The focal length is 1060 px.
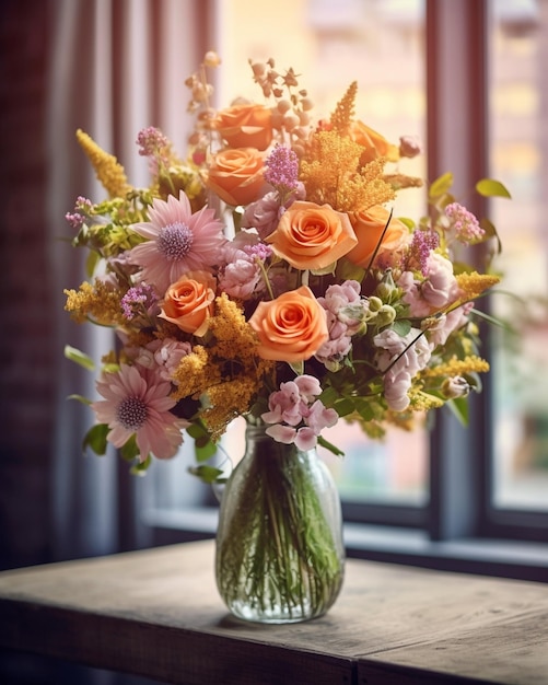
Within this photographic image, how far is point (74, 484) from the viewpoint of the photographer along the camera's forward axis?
2.39 m

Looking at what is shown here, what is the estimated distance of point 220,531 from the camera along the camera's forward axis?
143cm

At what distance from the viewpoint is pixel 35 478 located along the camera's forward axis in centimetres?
247

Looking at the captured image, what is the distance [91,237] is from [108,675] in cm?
136

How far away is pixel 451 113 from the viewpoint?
2182 millimetres

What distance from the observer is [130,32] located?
2430mm

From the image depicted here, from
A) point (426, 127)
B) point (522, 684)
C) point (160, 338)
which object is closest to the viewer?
point (522, 684)

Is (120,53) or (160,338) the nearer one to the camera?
(160,338)

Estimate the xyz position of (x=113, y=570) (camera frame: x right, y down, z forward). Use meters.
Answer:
(-0.27, 0.39, 1.80)

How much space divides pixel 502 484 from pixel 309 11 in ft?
3.94

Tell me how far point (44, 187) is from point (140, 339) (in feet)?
4.15

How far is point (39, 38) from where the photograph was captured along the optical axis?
2.51m

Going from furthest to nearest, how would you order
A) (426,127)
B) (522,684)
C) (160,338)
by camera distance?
(426,127) → (160,338) → (522,684)

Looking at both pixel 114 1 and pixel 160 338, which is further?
pixel 114 1

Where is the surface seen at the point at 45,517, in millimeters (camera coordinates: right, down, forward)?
(-530, 404, 2453)

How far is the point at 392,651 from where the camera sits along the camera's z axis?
4.02 ft

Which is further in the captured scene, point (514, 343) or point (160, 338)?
point (514, 343)

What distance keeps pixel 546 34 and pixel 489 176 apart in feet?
1.10

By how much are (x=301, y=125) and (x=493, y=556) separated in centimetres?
104

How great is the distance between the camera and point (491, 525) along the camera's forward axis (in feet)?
7.29

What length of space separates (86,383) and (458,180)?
0.93 meters

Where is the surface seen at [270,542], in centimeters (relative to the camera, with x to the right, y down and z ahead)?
(0, 26, 137)

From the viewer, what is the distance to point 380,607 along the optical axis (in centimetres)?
150
